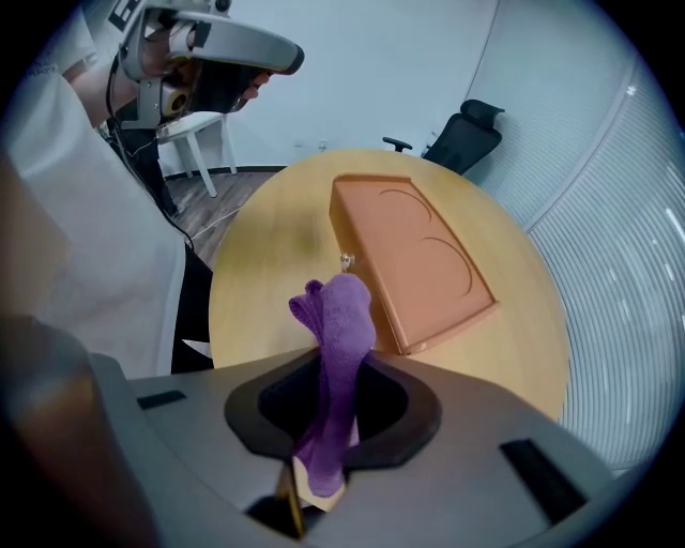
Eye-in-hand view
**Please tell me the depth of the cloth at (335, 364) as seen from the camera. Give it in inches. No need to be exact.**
approximately 3in

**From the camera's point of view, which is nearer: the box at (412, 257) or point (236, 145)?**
the box at (412, 257)

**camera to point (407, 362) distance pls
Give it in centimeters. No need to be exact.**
approximately 7cm

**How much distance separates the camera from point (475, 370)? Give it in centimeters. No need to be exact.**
approximately 18cm

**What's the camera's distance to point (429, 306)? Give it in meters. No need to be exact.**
approximately 0.15m

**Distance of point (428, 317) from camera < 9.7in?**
yes

